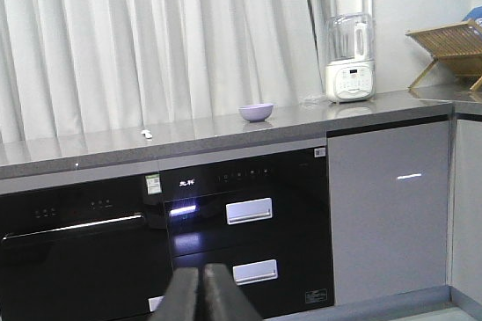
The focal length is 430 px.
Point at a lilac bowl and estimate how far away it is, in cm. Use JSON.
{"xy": [256, 111], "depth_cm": 160.4}
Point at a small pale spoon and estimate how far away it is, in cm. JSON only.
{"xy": [145, 134], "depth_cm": 164.2}
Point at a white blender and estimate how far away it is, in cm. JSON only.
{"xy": [347, 59], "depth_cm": 187.4}
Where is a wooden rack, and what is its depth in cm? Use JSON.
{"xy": [454, 49], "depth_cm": 190.9}
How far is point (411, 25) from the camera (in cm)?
208.6
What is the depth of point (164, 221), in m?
1.479
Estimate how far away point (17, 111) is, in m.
1.967
